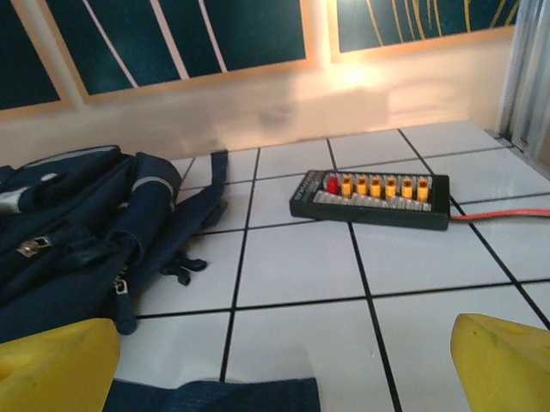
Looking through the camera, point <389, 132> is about 471 mm away.
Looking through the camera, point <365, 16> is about 407 mm away.
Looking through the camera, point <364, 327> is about 223 mm away.
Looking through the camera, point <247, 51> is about 436 mm away.
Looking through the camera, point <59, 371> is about 71 mm away.
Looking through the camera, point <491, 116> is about 463 mm away.
